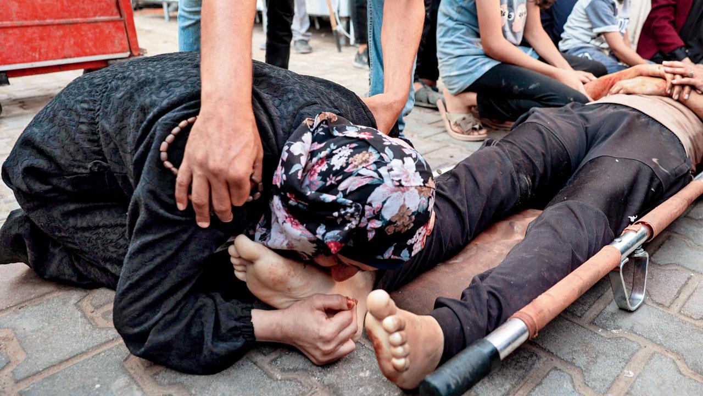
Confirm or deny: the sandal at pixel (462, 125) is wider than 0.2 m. No
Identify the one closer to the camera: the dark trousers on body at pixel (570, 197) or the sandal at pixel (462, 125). The dark trousers on body is nearer the lens.
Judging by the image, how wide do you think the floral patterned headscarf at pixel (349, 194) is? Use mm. Best guess: 211 mm.
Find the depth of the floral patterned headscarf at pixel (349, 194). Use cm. I'd say 95.6 cm.
